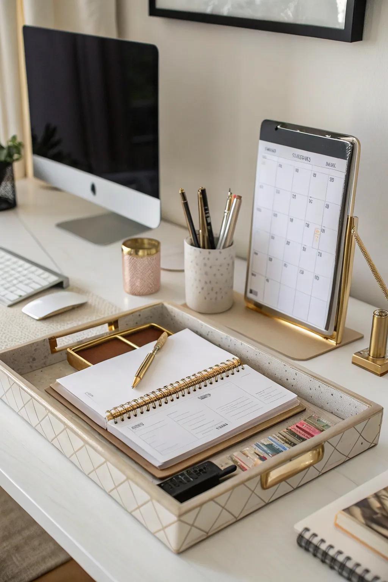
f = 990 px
What's the z-distance of the imac computer at column 96, row 127 from the camera (m)? Number only.
Answer: 1.85
Estimate the true distance between the imac computer at column 96, row 127 and the notebook page at column 204, row 416. In m, please. Number only.
Answer: 0.79
Between the gold calendar stand at column 296, row 330 and the spiral notebook at column 176, row 397, what's the distance (m)? Number only.
Answer: 0.31
From the camera's point of view, how much farther is the desk calendar at column 299, row 224 than the spiral notebook at column 176, row 397 (m)? Number only.
Answer: 0.20
The notebook page at column 204, row 416 further away than the gold calendar stand at column 296, row 330?
Answer: No
